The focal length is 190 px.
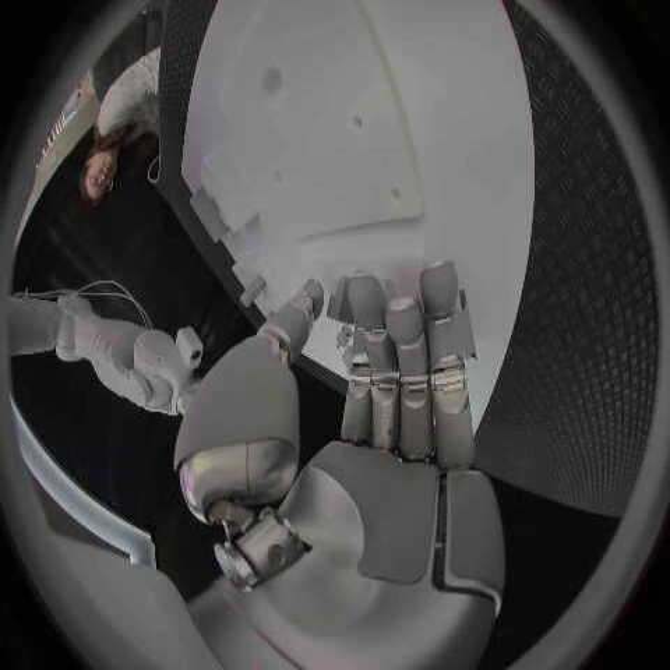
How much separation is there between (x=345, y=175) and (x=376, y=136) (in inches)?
0.98

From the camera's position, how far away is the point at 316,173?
0.309ft

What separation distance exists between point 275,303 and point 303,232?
147mm

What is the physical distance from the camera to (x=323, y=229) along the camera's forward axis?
0.122 m

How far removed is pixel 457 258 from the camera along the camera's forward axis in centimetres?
8.6

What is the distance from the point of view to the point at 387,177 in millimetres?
74

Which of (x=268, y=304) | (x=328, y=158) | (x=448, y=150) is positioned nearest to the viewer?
(x=448, y=150)

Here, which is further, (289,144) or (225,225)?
(225,225)

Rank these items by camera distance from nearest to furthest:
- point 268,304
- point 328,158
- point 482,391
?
point 328,158 < point 482,391 < point 268,304

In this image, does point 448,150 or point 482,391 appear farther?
point 482,391

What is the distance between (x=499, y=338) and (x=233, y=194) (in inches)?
9.49

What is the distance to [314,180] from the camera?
9.8cm

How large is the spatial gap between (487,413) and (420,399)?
0.141 m

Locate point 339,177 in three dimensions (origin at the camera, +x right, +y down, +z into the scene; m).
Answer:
(0.001, -0.068, 0.088)

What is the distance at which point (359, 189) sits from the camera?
86mm

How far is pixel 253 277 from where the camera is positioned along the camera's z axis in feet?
0.827

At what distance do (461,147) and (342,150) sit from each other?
54mm

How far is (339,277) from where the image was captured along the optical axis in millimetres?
145

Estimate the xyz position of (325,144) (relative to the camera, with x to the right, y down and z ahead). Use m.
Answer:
(-0.006, -0.078, 0.078)

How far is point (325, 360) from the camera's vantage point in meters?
0.348

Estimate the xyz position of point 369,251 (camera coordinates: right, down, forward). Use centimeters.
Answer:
(1.9, -4.2, 11.3)

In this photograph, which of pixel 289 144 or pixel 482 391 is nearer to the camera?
pixel 289 144

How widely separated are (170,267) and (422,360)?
1.141 meters
